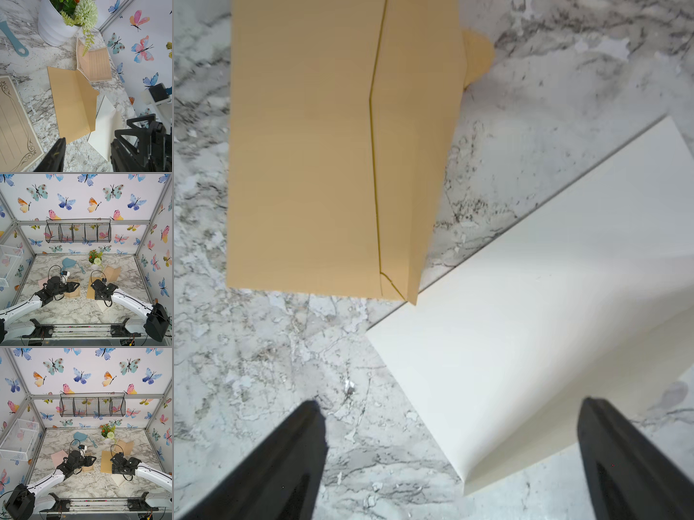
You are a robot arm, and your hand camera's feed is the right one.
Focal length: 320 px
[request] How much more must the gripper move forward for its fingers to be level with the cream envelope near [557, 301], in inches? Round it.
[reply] About 4 inches
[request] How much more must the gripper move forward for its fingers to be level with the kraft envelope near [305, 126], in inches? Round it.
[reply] About 5 inches
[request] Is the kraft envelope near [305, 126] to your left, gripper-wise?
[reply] Yes
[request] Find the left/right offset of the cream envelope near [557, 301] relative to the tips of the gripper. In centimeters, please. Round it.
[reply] 7 centimeters right
